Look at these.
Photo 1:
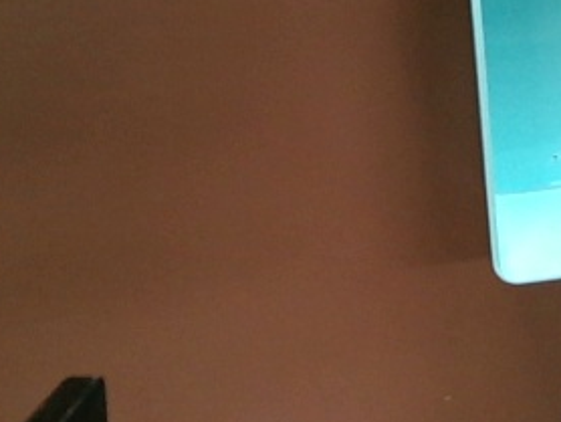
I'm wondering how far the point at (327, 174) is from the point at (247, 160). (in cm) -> Looks like 5.5 centimeters.
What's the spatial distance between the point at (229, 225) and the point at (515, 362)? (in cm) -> Just about 23.6 centimeters.
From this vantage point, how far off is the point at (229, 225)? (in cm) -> It's about 55.7 centimeters away.
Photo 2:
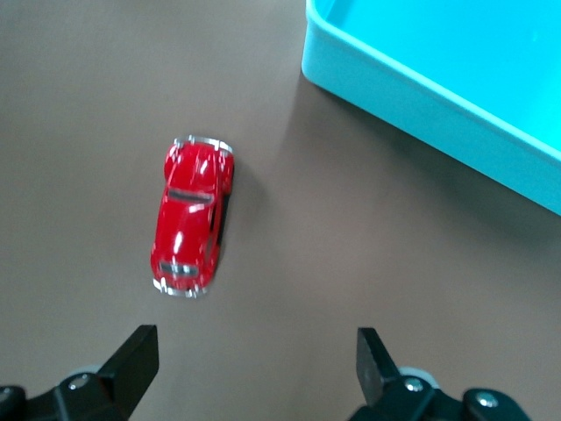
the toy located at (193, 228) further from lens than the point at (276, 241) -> No.
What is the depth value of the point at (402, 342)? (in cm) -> Around 27.9 centimeters.
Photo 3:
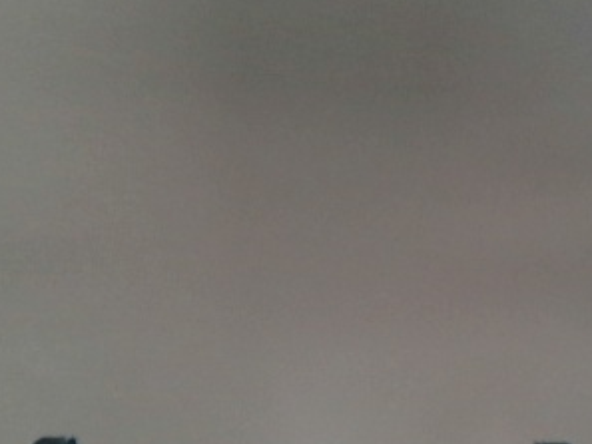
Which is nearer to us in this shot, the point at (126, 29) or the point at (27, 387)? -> The point at (126, 29) is closer.
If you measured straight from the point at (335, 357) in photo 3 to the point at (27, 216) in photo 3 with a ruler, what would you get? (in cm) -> That's roughly 26.7 centimeters.
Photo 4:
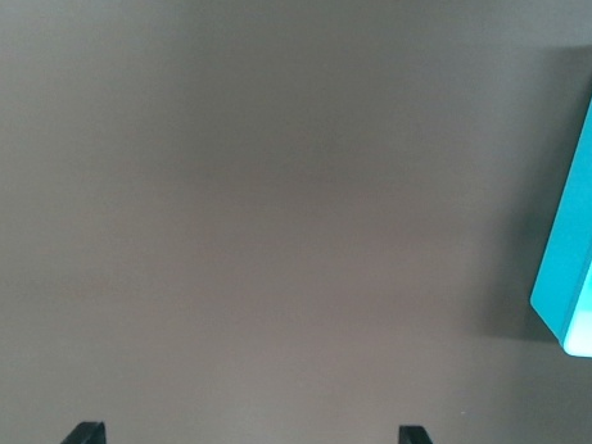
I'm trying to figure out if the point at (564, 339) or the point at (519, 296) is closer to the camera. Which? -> The point at (564, 339) is in front.
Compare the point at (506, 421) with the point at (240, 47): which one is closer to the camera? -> Pretty sure it's the point at (240, 47).
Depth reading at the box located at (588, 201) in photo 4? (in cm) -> I'd estimate 50.3 centimeters.
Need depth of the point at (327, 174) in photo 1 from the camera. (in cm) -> About 53.3 centimeters from the camera.
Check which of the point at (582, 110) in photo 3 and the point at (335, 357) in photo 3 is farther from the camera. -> The point at (335, 357) in photo 3.
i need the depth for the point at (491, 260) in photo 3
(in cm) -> Its depth is about 59.6 centimeters.
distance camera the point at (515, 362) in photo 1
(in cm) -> It's 58.1 centimeters away.
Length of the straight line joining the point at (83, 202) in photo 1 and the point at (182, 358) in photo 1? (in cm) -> Roughly 13.8 centimeters in a straight line.
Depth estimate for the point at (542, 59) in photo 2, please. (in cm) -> I'd say 26.8 centimeters.
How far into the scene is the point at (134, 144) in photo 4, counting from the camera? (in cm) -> The point at (134, 144) in photo 4 sits about 54.3 centimeters away.
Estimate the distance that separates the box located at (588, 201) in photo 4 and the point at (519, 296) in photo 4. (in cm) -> Looks like 14.7 centimeters.
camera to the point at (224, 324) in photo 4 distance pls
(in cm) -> I'd say 60.3 centimeters.
